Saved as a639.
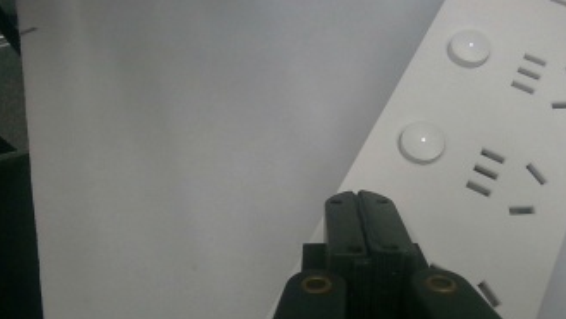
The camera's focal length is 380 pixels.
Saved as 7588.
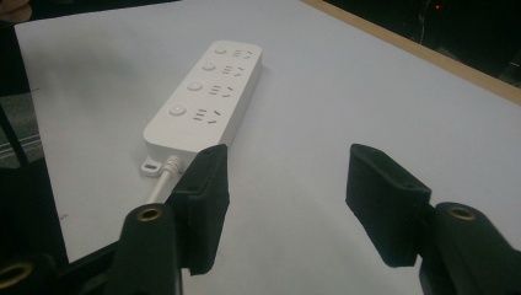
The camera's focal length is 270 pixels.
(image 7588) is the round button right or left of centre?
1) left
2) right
1
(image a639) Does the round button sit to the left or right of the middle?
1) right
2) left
1
